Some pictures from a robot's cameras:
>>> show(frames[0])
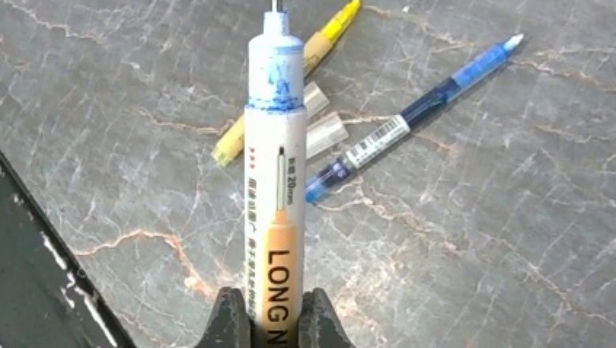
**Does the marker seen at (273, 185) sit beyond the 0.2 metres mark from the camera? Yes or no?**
no

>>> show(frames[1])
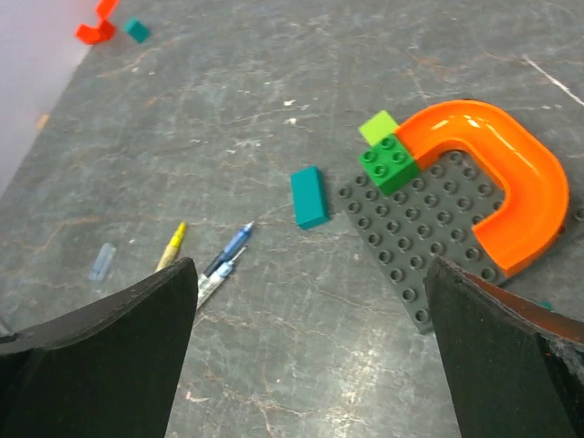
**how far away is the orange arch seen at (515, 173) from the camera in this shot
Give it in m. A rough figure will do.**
0.23

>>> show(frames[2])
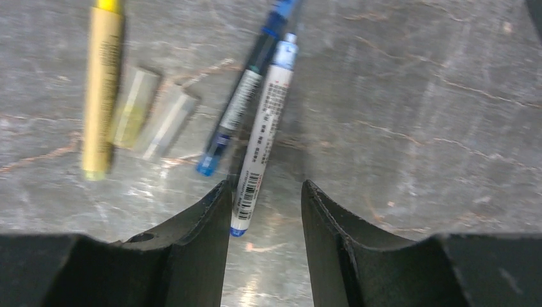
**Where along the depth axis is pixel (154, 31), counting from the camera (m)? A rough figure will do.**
0.13

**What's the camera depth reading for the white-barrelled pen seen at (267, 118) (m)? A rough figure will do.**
0.14

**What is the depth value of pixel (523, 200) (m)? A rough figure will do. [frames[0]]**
0.26

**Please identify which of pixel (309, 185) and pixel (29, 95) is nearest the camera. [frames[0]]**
pixel (309, 185)

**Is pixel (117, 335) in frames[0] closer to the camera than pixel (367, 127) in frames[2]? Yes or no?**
no

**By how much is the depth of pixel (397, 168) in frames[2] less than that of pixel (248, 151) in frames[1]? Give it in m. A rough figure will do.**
0.24

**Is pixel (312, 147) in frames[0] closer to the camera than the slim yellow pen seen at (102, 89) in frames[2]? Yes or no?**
no

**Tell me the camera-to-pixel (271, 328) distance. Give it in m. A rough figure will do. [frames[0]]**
0.12

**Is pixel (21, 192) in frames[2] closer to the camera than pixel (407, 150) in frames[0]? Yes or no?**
yes

